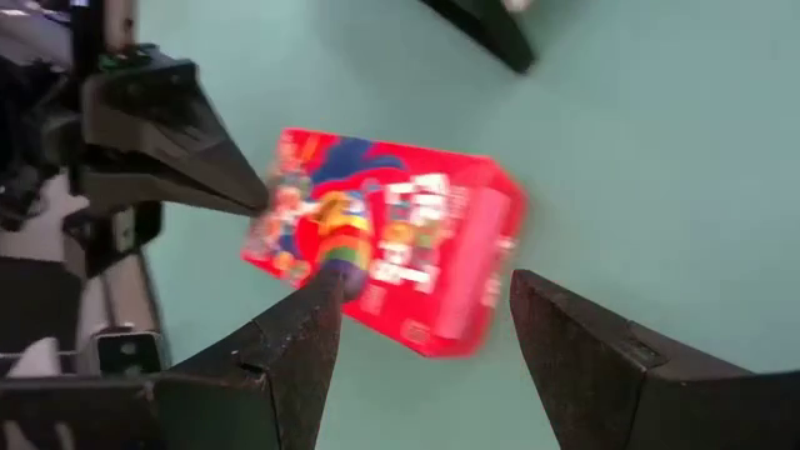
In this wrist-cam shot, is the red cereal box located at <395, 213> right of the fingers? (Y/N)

N

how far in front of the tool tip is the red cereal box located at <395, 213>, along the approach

0.060m

